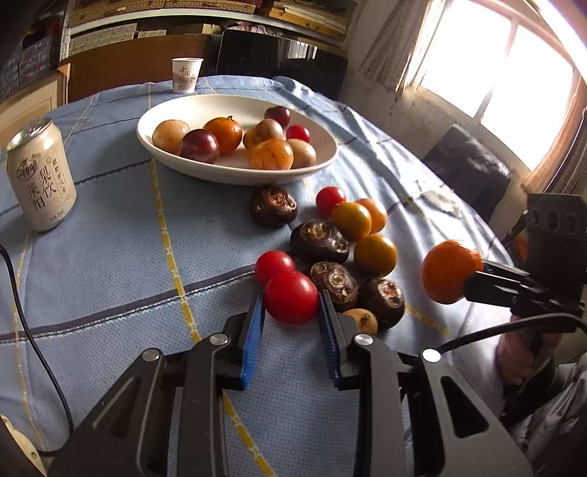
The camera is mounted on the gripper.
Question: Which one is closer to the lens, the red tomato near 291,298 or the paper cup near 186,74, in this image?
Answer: The red tomato is closer.

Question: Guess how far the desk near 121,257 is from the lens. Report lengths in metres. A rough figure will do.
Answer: It's about 0.13 m away.

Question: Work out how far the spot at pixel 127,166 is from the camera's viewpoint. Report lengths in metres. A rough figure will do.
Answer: I'd estimate 0.19 m.

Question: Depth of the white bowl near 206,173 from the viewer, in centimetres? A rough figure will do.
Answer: 17 cm from the camera.

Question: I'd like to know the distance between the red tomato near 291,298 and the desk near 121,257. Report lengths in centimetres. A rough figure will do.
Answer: About 13 cm.

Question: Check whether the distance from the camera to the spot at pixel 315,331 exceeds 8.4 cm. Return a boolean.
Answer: true

